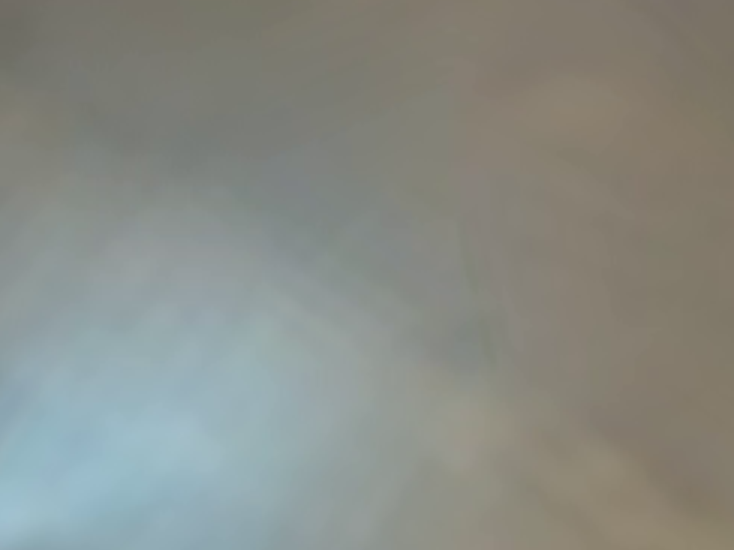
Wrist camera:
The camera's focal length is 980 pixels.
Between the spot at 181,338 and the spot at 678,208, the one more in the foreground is the spot at 181,338.
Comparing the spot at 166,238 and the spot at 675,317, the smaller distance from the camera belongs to the spot at 166,238.
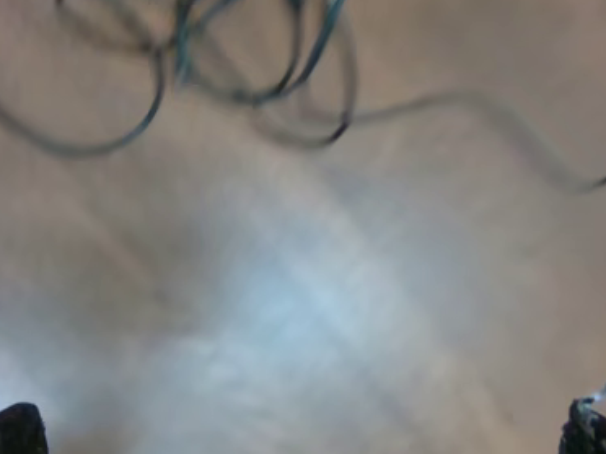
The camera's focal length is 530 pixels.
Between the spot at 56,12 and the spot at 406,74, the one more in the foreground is the spot at 56,12.
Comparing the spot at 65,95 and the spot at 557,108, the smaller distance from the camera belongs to the spot at 65,95.
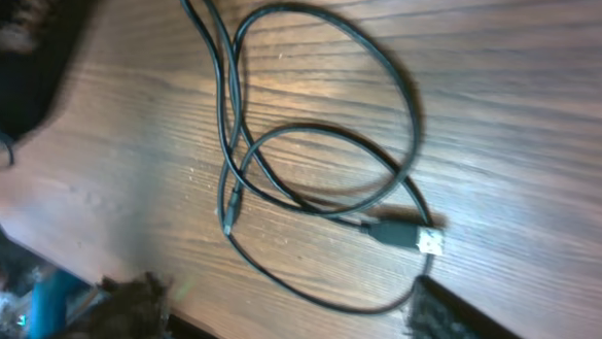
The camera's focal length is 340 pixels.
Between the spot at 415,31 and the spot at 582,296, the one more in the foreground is the spot at 415,31.
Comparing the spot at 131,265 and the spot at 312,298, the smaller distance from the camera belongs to the spot at 312,298.
